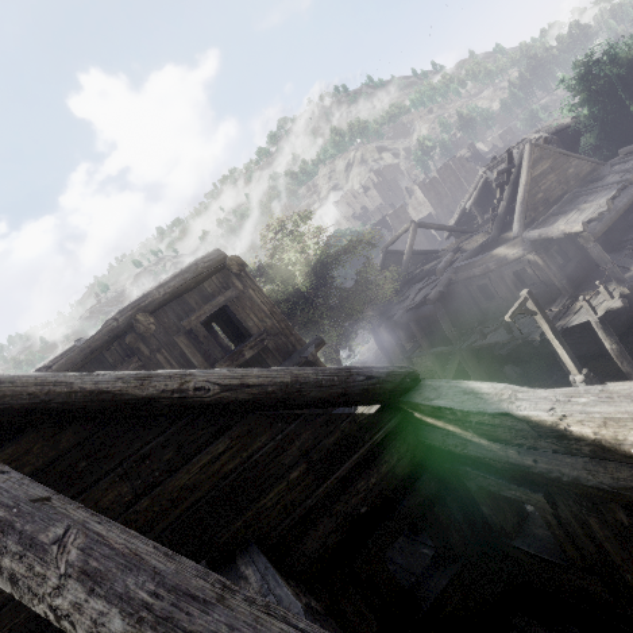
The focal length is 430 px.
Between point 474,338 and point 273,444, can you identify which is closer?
point 273,444

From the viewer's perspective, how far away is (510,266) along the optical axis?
1912cm

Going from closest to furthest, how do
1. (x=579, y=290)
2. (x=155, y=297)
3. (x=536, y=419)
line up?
(x=536, y=419), (x=155, y=297), (x=579, y=290)

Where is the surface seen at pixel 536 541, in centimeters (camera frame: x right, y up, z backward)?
(248, -254, -493)

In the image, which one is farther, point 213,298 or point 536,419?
point 213,298

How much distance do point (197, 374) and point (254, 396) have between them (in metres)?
0.59

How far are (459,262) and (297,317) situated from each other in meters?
8.90

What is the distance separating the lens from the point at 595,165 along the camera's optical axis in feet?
70.2

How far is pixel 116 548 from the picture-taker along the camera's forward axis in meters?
2.00

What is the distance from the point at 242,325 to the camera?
31.2 ft

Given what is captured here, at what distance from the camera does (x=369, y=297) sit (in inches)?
954

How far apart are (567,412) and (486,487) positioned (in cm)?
204

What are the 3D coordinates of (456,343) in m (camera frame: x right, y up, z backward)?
(6.84, -1.30, -21.03)

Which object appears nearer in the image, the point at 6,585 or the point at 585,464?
the point at 6,585

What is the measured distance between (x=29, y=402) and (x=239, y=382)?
1.73 meters

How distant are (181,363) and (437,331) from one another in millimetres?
19039

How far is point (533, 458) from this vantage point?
12.0ft

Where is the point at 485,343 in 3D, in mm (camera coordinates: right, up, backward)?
(7597, -1202, -19402)

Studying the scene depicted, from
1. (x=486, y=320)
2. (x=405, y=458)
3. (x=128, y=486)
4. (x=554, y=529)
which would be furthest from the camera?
(x=486, y=320)

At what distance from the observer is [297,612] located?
290cm

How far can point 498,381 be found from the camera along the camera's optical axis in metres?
20.9

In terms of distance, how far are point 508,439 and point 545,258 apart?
16.2 meters

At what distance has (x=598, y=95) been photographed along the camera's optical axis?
90.2ft
